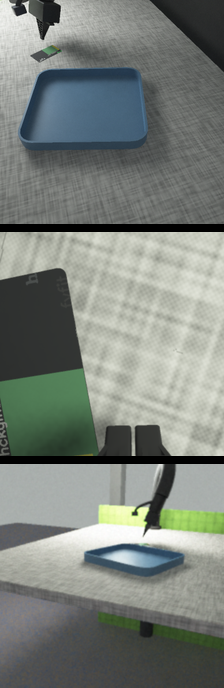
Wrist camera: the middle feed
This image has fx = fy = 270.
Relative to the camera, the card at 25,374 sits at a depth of 12.1 centimetres.
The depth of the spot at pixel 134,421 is 11.5 centimetres.
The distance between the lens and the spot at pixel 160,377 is 11.1 centimetres.
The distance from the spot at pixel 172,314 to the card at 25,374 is 6.8 centimetres.
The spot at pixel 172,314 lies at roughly 10.8 centimetres from the camera.
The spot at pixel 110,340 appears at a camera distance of 11.3 centimetres.
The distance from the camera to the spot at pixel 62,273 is 11.3 centimetres.
